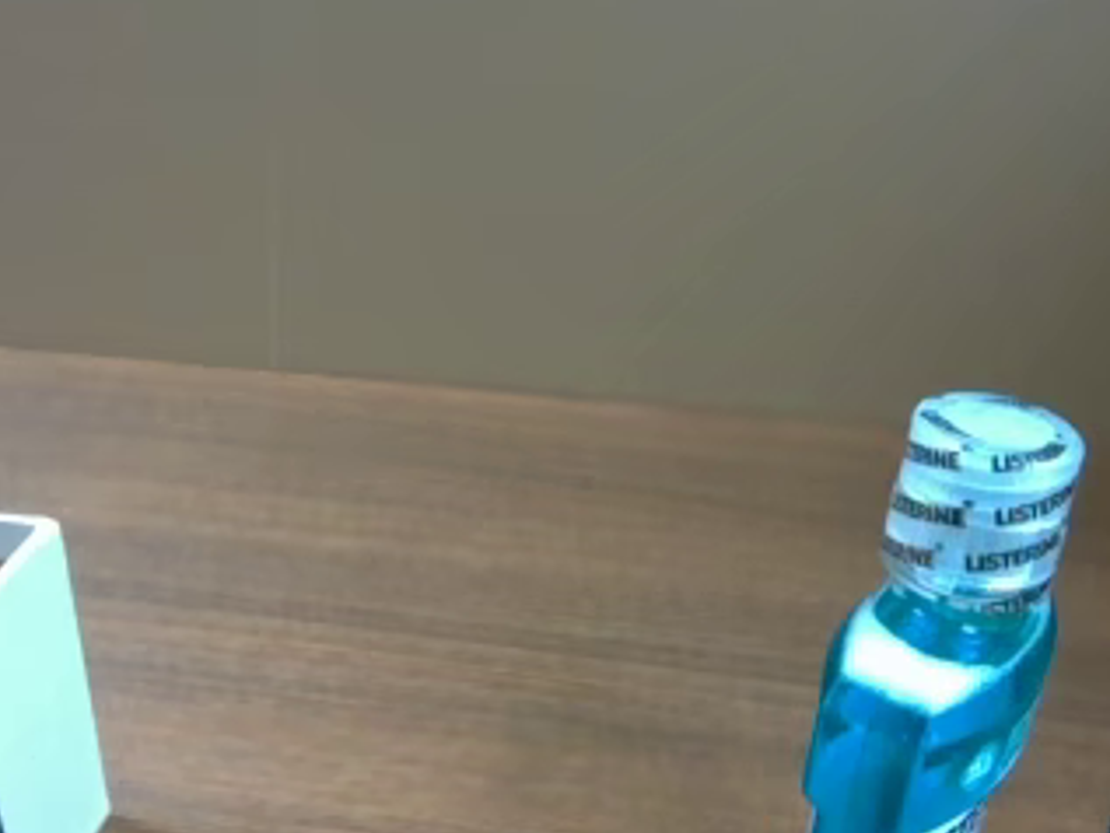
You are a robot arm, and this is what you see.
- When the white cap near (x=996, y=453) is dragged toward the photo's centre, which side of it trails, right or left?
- right
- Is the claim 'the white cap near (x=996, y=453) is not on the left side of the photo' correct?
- yes
